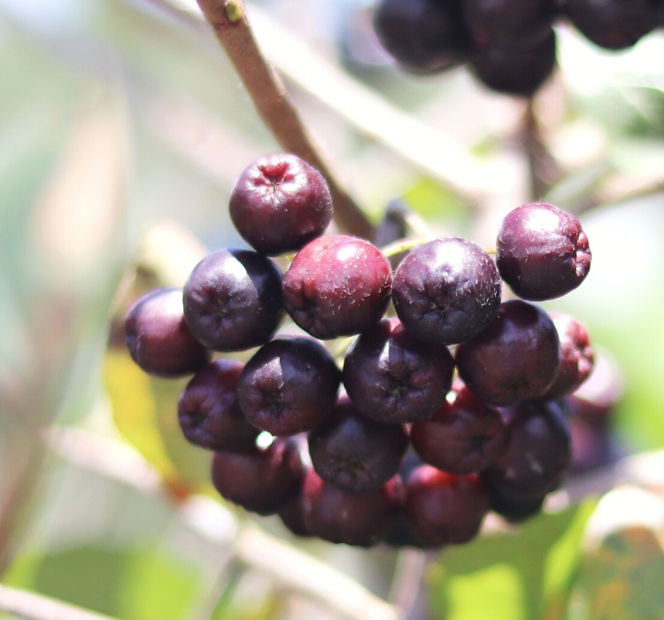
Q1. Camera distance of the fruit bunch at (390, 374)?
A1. It's 0.103 metres away.

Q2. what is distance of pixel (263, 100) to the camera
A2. Somewhere near 0.109 metres.

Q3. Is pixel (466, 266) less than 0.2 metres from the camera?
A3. yes

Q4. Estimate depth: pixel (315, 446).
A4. Approximately 0.110 metres.

